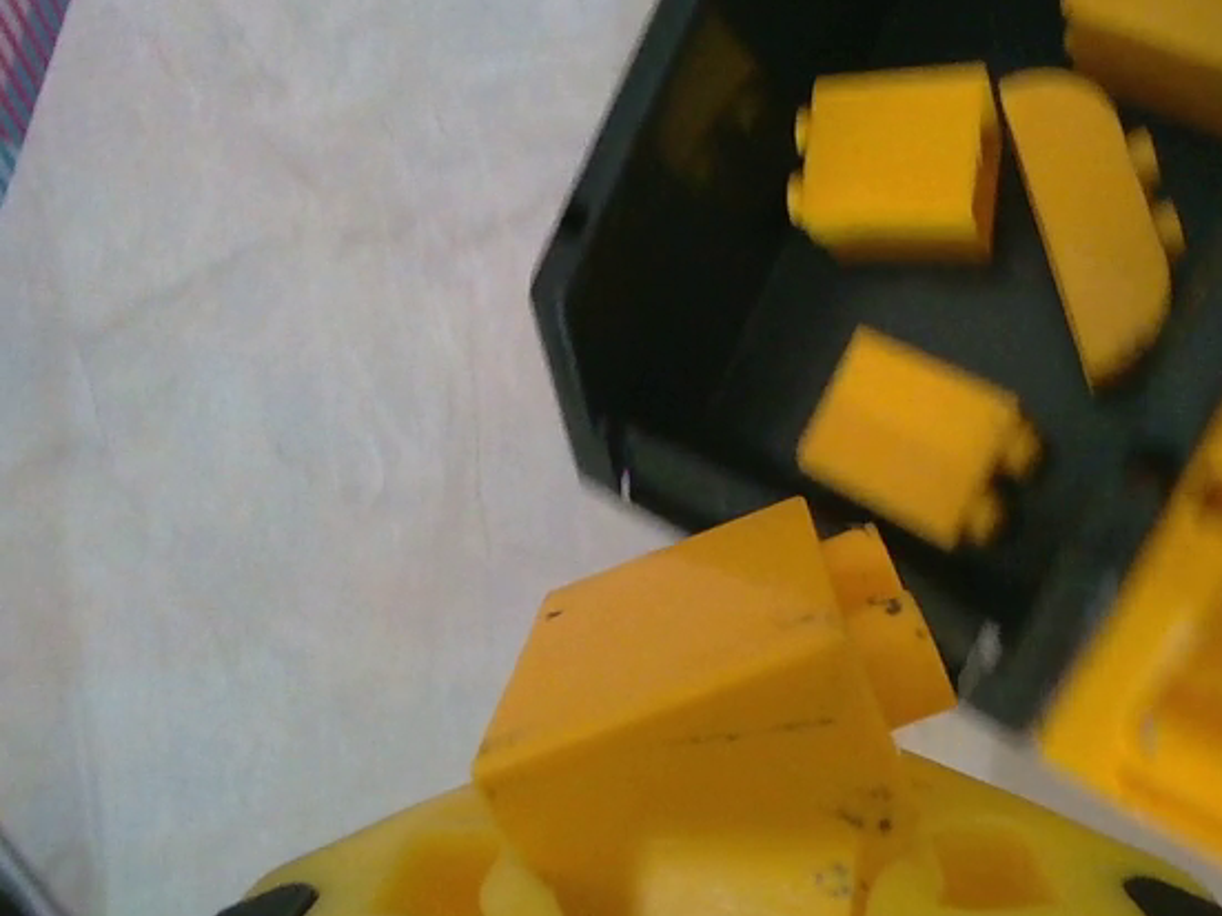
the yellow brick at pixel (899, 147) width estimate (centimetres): 4
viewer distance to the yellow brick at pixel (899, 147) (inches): 7
